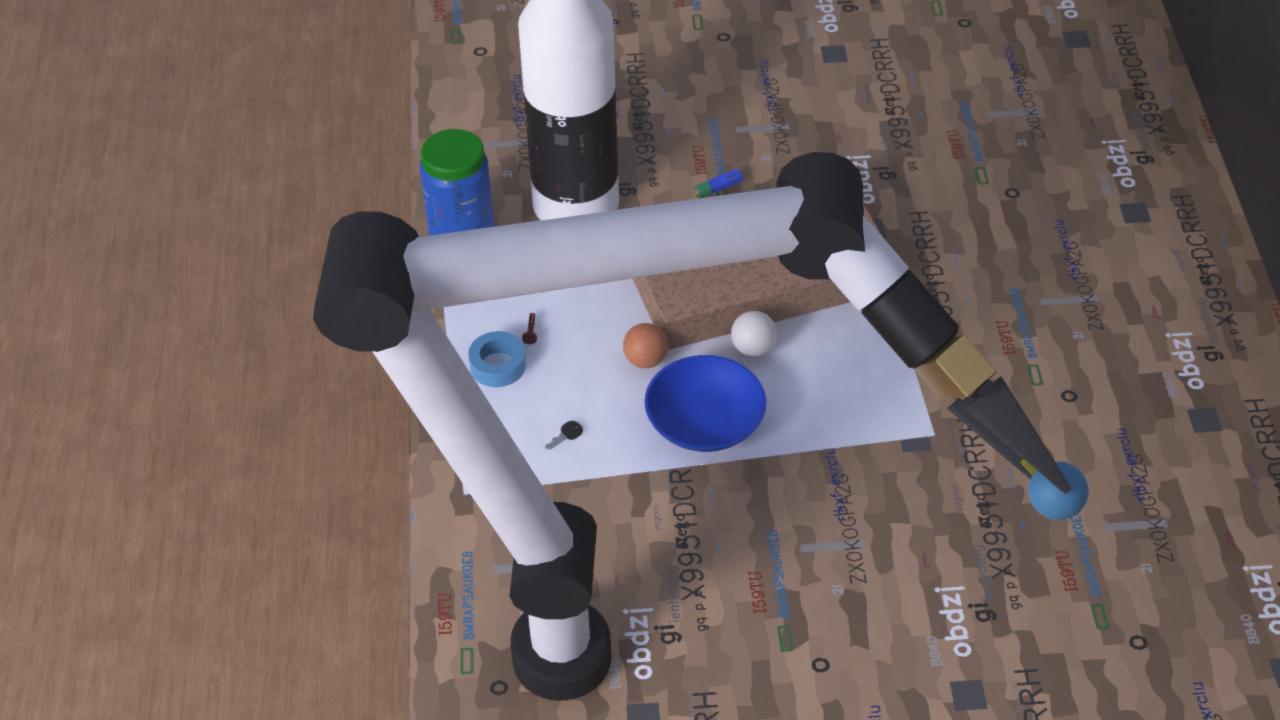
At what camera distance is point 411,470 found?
175.1 cm

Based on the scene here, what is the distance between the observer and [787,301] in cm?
184.2

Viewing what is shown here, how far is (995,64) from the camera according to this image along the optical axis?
209.7 centimetres

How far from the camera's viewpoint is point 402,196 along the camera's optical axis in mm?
3230

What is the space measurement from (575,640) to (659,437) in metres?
0.27

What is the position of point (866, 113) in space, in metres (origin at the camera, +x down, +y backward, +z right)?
(-0.261, -2.050, 0.240)

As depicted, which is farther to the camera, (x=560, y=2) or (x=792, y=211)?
(x=560, y=2)

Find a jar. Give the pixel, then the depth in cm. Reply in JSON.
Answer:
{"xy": [455, 182], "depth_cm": 182.1}

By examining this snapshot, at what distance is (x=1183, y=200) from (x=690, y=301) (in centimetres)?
53.1

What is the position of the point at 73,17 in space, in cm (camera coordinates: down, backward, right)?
(-62.6, -354.3, -103.6)

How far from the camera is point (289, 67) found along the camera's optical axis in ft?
11.30

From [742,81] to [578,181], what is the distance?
0.948ft

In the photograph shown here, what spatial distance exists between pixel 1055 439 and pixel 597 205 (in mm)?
503

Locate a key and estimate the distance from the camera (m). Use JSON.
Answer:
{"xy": [566, 433], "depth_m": 1.771}

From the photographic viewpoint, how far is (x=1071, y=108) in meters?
2.05

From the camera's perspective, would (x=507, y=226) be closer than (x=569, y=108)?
Yes

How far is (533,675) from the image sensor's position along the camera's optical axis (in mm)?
1573

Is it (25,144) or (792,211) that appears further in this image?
(25,144)

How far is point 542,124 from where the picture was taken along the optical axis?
6.044 feet
